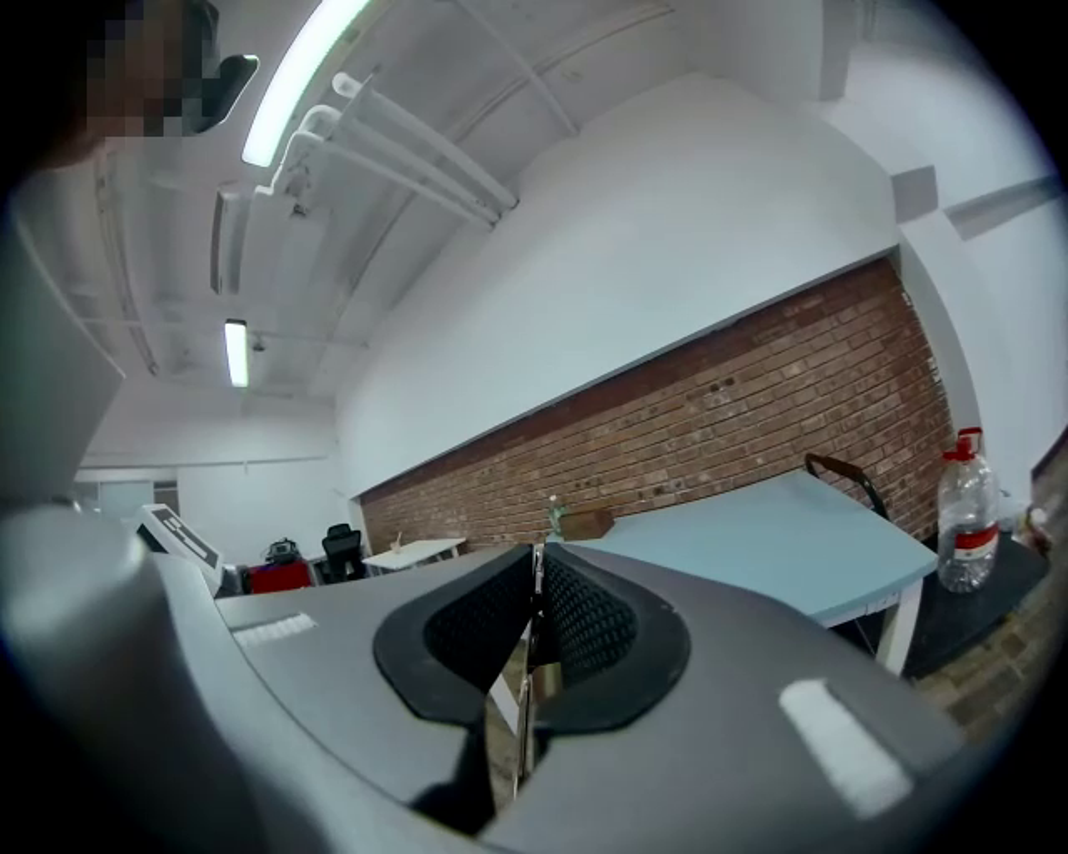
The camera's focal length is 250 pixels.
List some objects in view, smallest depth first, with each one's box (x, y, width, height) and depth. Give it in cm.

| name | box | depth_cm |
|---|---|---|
| brown cardboard box | [559, 509, 55, 31] | 98.1 |
| white table | [364, 537, 102, 35] | 163.7 |
| black office chair | [322, 524, 43, 60] | 240.8 |

